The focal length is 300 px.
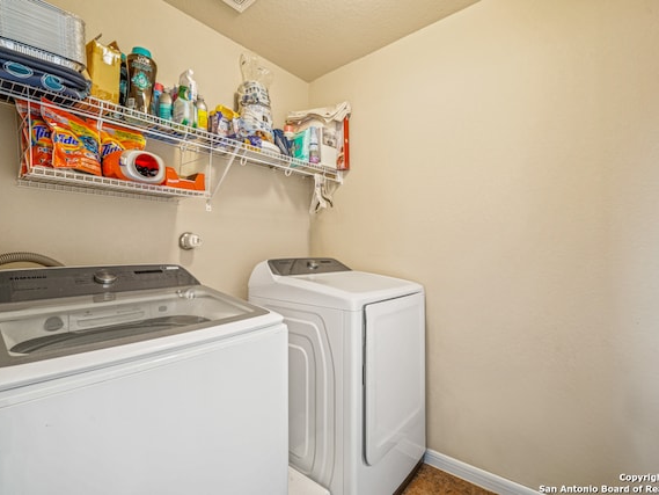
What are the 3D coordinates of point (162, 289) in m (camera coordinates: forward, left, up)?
(1.27, 0.71, -0.18)

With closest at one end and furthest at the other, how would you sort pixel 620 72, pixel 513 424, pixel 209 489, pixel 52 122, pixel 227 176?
pixel 209 489 → pixel 52 122 → pixel 620 72 → pixel 513 424 → pixel 227 176

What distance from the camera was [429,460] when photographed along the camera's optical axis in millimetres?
1839

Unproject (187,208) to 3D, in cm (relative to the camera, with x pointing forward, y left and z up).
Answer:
(172, 82, 23)

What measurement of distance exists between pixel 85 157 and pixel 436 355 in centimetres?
198

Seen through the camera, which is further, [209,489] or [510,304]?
[510,304]

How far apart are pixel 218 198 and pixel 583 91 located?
195 cm

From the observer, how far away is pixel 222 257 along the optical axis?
1.89 metres

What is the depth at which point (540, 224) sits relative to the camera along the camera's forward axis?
1505 millimetres

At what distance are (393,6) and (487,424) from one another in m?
2.38

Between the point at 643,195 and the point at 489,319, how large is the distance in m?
0.83

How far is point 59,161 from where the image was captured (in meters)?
1.08

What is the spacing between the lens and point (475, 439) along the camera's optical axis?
5.53 feet

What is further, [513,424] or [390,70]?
[390,70]

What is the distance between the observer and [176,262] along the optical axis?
66.2 inches

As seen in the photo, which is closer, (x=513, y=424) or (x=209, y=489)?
(x=209, y=489)

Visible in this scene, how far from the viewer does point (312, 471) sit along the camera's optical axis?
1.46 metres

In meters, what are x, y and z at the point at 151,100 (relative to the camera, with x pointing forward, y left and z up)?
(1.40, 0.83, 0.68)

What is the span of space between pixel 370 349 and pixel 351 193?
4.00ft

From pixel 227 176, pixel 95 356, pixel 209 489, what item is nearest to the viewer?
pixel 95 356

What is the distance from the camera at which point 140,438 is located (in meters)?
0.67

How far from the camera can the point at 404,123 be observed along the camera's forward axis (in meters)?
1.97

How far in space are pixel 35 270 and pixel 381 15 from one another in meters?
2.12
